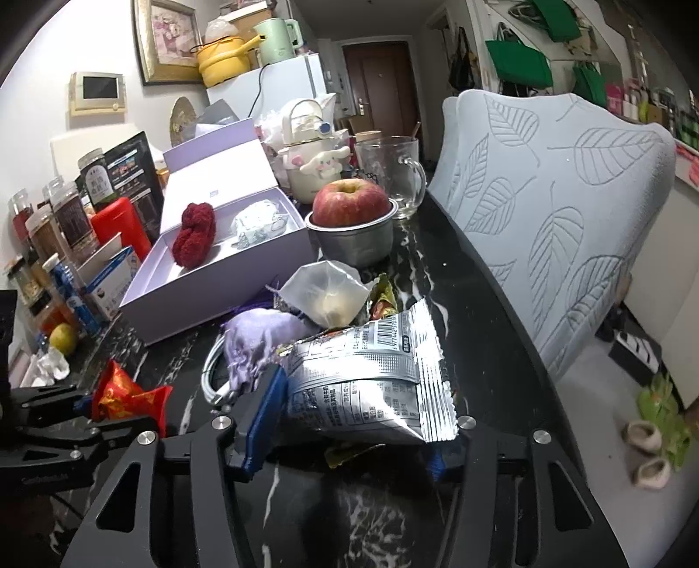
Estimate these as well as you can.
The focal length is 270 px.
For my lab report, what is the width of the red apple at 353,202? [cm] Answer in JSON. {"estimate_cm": 7.3}
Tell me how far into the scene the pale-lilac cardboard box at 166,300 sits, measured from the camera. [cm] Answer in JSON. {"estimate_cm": 22.9}
